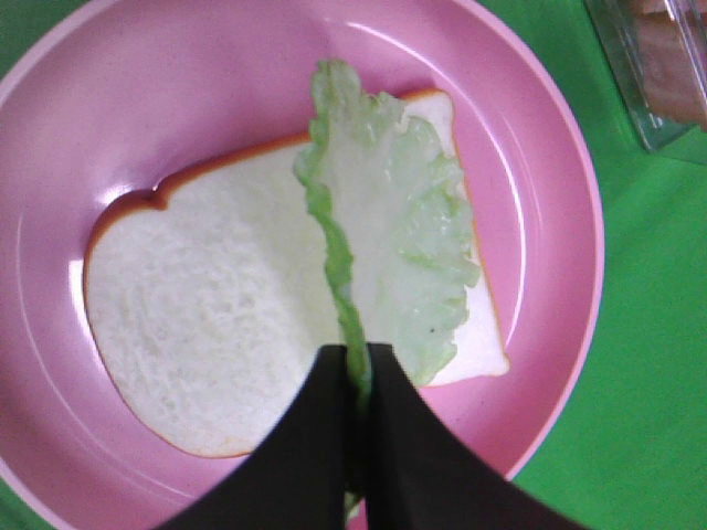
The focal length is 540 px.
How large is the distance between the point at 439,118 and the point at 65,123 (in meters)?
0.114

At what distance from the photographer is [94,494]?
17.8 centimetres

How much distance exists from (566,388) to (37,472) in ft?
0.592

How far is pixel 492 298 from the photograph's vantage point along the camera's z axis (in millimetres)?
199

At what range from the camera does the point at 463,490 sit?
0.218 ft

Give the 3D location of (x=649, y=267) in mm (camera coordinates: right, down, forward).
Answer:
(132, 12, 243)

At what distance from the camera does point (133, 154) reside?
6.84 inches

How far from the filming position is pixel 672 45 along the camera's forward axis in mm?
186

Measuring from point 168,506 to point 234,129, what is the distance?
131 mm

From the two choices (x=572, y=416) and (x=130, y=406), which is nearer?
(x=130, y=406)

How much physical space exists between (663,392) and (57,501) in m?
0.253

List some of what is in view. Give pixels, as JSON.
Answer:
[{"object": "lettuce leaf", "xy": [411, 221]}]

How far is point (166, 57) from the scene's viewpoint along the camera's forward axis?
16.6 centimetres

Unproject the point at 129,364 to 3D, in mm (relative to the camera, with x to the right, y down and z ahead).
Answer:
(-69, 39, 171)

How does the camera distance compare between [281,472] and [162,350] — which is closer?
[281,472]

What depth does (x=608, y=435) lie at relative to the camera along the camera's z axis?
25.5cm

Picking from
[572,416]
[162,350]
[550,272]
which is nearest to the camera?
[162,350]

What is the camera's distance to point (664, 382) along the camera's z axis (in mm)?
257
